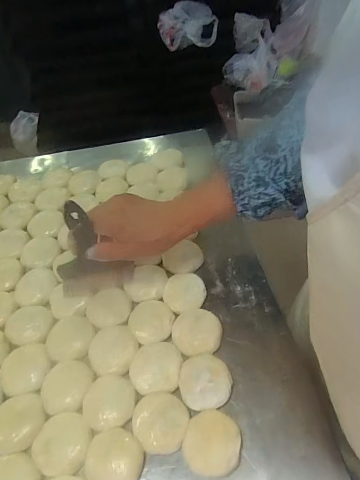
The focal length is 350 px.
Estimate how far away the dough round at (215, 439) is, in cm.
37.4
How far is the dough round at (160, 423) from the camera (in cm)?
38.9
